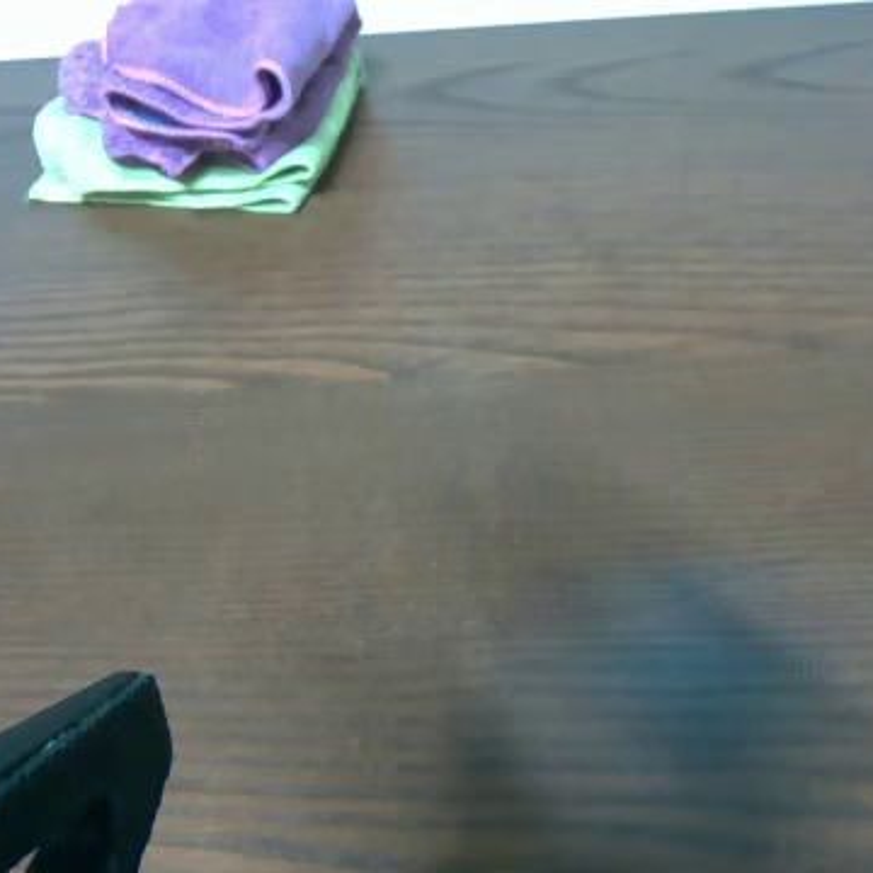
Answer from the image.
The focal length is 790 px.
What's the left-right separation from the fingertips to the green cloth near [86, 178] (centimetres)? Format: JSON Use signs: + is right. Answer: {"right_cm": -22.1}
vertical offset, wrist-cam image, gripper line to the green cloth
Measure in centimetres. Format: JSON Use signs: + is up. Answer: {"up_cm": 1.6}
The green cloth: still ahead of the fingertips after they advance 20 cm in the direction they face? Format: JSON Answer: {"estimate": true}
